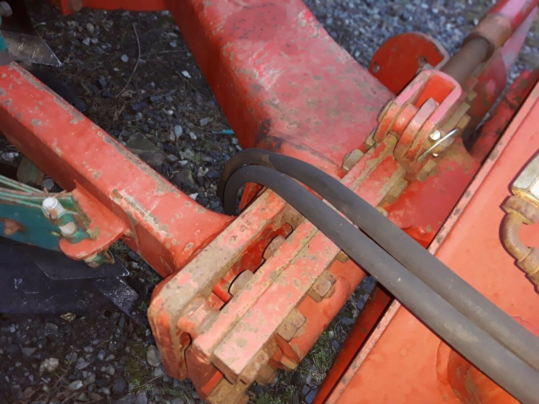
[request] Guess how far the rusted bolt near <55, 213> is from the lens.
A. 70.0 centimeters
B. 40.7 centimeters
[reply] A
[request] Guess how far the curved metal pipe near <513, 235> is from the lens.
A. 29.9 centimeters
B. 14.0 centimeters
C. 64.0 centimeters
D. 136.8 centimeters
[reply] C
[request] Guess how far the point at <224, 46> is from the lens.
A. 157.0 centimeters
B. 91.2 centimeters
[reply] B
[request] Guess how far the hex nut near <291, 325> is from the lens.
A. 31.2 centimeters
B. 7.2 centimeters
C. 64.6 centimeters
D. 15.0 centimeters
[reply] C
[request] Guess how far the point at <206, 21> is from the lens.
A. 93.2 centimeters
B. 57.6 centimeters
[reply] A
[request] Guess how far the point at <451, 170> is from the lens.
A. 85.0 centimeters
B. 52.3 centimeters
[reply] A
